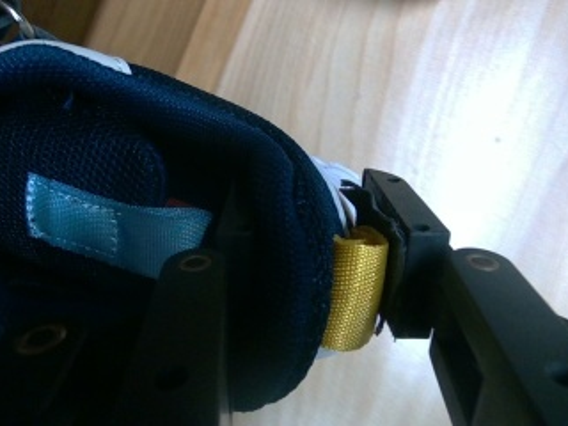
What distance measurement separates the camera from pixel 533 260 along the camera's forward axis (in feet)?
0.62

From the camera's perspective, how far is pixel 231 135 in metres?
0.10

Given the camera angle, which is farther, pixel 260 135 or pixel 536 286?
pixel 536 286

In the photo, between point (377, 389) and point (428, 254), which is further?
point (377, 389)

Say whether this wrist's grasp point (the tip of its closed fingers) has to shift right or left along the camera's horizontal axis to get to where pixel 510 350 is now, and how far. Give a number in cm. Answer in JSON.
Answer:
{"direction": "right", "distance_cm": 2.6}

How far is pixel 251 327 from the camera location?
8.2 cm

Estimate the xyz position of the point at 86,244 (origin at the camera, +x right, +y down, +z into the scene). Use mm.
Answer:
(-51, 8, 100)

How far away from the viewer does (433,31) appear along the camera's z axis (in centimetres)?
19.9

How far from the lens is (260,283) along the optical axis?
0.08 meters

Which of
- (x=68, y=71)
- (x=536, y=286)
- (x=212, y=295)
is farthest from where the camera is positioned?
(x=536, y=286)

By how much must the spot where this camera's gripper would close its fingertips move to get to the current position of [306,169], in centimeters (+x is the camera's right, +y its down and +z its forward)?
(-0.1, -0.6, -1.6)

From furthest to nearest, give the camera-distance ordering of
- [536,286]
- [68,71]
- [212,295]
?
[536,286], [68,71], [212,295]

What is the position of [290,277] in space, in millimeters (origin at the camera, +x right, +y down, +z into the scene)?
(1, 13, 80)

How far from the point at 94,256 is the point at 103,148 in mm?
29

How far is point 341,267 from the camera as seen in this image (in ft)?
0.28

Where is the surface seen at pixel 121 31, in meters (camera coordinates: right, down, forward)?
(-0.088, -0.099, 0.209)

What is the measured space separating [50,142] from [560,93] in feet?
0.74

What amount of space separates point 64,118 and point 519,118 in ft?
0.66

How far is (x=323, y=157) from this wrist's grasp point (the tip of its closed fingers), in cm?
9.7

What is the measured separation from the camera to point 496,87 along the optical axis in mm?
195

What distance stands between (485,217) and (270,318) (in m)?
0.15

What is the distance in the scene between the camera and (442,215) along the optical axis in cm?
19.4

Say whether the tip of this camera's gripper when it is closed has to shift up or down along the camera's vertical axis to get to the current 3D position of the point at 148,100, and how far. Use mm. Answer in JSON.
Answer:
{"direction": "up", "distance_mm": 23}

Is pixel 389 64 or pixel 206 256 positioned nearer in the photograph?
pixel 206 256

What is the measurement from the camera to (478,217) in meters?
0.19

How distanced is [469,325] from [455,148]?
0.15m

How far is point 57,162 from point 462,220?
0.18 meters
